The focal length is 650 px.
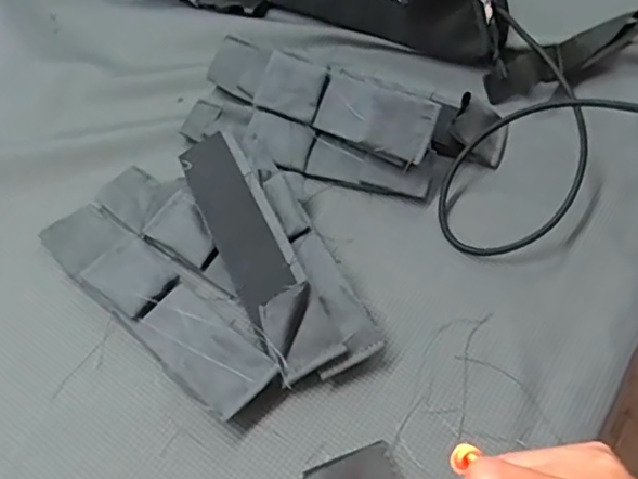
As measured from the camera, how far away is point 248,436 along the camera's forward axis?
39.5 cm

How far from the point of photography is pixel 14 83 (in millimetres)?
559

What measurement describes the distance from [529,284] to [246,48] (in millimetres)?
304

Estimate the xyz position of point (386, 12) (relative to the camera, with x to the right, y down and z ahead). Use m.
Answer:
(0.061, -0.207, 0.596)

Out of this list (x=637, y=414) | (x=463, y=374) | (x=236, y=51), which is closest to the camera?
(x=463, y=374)

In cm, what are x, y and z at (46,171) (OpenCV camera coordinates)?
(-21.1, -5.2, 50.6)

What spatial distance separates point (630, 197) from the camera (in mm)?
515

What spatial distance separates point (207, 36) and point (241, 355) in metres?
0.33

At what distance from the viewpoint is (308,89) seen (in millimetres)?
530

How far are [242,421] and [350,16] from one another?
0.39 m

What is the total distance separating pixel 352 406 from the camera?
409mm

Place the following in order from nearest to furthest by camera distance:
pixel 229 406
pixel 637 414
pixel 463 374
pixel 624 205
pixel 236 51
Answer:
1. pixel 229 406
2. pixel 463 374
3. pixel 624 205
4. pixel 236 51
5. pixel 637 414

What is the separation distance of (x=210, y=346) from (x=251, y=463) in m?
0.07

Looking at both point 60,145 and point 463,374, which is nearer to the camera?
point 463,374

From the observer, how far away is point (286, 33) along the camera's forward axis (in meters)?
0.61

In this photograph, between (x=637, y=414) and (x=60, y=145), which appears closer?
(x=60, y=145)

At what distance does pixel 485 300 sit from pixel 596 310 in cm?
8.0

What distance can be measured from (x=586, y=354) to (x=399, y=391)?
0.440 feet

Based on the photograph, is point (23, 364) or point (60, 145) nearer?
point (23, 364)

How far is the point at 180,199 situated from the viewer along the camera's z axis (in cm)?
47.7

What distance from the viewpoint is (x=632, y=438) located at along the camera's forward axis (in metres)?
1.36

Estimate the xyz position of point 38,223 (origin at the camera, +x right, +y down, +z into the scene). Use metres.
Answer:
(-0.203, -0.011, 0.475)

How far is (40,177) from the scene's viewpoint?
1.645 ft
